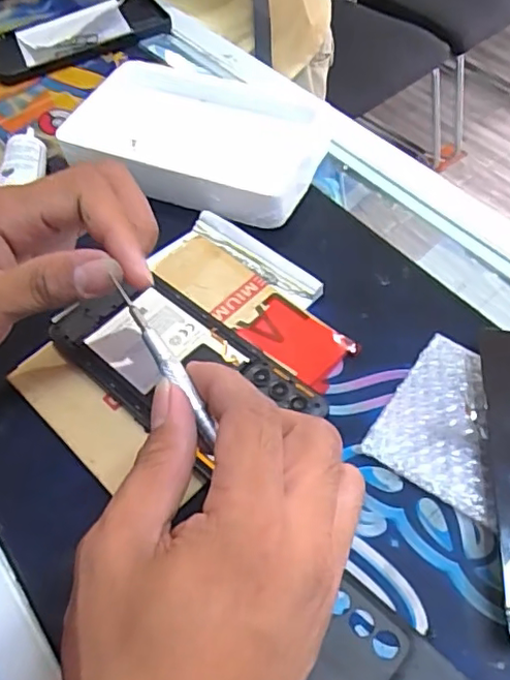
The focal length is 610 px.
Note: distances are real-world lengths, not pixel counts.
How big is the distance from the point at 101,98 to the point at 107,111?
1.5cm

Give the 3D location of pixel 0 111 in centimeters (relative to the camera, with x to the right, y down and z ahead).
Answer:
(-22.3, -20.1, 53.6)

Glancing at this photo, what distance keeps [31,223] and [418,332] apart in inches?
8.99

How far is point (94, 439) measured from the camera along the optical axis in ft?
1.130

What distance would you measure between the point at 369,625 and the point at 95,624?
0.148 meters

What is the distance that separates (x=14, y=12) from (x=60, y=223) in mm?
483

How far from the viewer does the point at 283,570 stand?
185 millimetres

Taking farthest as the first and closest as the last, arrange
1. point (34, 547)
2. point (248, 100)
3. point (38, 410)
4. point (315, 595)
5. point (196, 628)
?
point (248, 100), point (38, 410), point (34, 547), point (315, 595), point (196, 628)

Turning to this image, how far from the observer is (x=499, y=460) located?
0.313 meters

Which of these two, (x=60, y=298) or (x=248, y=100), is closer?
(x=60, y=298)

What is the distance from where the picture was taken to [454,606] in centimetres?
28.4

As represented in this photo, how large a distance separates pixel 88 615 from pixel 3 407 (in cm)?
20.7

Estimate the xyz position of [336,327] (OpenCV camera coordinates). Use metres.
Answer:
(0.052, -0.008, 0.385)

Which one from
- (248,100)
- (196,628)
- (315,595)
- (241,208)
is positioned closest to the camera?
(196,628)

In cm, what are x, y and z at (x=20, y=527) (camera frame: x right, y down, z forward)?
(-12.2, 9.7, 32.0)

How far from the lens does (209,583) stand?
0.176 metres

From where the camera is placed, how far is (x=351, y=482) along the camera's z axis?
0.777ft

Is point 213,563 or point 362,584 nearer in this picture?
point 213,563

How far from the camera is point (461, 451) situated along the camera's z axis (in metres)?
0.320

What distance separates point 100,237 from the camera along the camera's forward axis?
0.878 feet

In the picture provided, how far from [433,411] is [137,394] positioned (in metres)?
0.167

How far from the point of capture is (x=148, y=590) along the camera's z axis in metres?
0.180

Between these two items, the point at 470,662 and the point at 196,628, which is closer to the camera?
the point at 196,628
